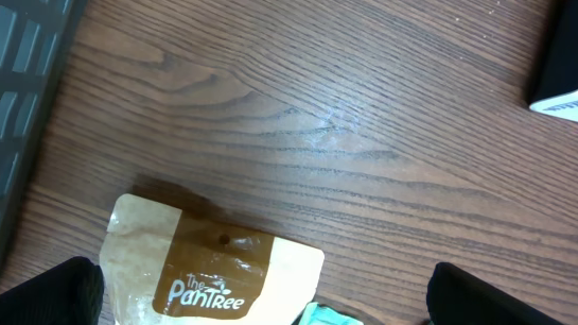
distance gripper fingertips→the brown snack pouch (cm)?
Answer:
About 14.5 cm.
